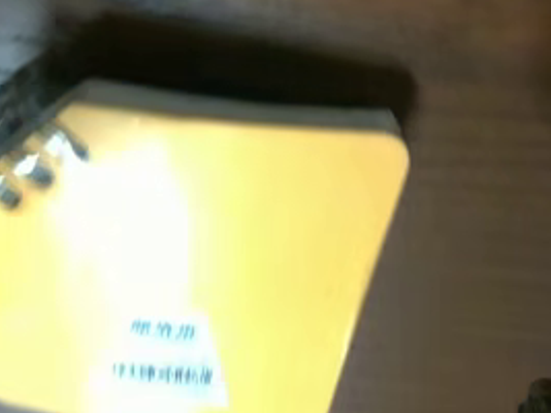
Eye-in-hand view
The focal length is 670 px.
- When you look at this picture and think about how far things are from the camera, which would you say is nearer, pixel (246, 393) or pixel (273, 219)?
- Pixel (273, 219)
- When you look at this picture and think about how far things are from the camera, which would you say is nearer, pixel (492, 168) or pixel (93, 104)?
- Pixel (93, 104)
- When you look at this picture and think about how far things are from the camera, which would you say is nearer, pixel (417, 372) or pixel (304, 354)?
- Pixel (304, 354)
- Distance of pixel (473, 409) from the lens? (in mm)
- 173mm
